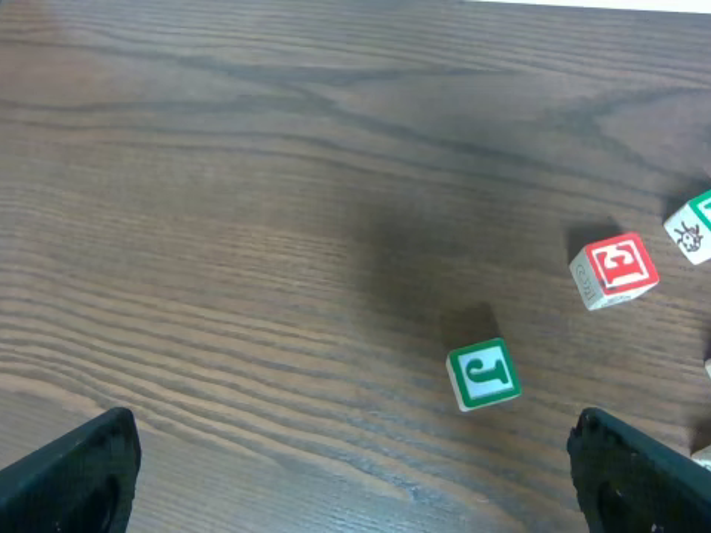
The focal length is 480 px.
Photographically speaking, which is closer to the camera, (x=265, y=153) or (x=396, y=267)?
(x=396, y=267)

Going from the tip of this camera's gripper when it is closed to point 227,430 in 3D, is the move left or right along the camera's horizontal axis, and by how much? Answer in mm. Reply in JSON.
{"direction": "left", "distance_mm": 74}

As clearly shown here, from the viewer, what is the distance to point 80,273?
0.333 m

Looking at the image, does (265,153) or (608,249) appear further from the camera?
(265,153)

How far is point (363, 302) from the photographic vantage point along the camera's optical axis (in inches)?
11.75

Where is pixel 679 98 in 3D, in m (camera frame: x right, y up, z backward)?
(0.213, 0.111, -0.316)

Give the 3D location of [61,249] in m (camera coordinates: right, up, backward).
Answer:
(-0.212, 0.012, -0.342)

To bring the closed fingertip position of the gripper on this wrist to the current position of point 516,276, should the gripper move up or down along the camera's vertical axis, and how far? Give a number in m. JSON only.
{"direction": "up", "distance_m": 0.028}

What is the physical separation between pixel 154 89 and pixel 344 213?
19.6cm

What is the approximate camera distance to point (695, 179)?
297 mm

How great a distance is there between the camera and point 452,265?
0.982ft

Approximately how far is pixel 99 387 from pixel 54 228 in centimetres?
12.9

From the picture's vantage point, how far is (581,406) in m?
0.263

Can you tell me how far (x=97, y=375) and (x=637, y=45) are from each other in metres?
0.427

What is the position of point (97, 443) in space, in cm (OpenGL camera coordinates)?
(-4.5, -3.1, -8.3)

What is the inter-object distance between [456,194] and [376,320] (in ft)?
0.322

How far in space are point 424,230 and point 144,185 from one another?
0.677 feet

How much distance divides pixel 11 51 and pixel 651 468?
1.783 ft

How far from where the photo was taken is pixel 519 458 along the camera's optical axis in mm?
258

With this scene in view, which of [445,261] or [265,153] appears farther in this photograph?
[265,153]

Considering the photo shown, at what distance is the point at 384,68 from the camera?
357 millimetres

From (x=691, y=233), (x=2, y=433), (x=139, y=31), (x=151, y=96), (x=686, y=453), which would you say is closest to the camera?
(x=686, y=453)

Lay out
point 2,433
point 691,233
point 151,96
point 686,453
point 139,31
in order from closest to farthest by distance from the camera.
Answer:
point 686,453 < point 691,233 < point 2,433 < point 151,96 < point 139,31

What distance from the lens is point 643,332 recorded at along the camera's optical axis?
27.1 cm

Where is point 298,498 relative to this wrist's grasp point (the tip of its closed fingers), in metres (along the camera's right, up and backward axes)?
(-0.029, -0.095, -0.171)

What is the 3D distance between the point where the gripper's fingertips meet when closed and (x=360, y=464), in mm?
189

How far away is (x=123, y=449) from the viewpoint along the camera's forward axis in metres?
0.091
